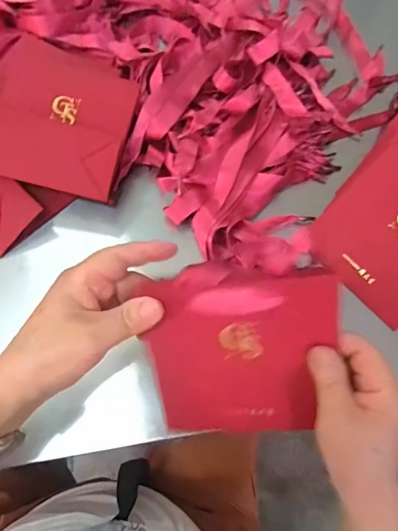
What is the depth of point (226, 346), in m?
0.28
